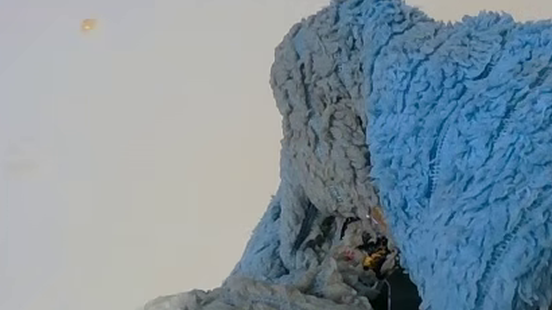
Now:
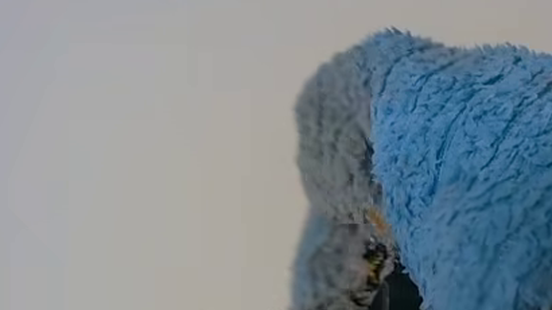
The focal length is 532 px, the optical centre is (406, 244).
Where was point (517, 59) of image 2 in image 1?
moved
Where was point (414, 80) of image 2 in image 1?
moved
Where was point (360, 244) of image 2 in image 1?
moved
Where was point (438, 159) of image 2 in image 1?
moved
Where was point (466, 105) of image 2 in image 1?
moved
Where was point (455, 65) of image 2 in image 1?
moved
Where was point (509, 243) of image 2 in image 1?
moved
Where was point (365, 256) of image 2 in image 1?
moved
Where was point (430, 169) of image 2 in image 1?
moved
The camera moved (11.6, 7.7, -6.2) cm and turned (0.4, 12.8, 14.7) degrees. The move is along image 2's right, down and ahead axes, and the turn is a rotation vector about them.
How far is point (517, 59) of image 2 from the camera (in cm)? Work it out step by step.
In image 1: it moved, so can't triangulate
Depth by eye ≈ 10.5 cm
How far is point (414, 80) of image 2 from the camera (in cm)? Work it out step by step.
In image 1: it moved, so can't triangulate
Depth by eye ≈ 10.2 cm
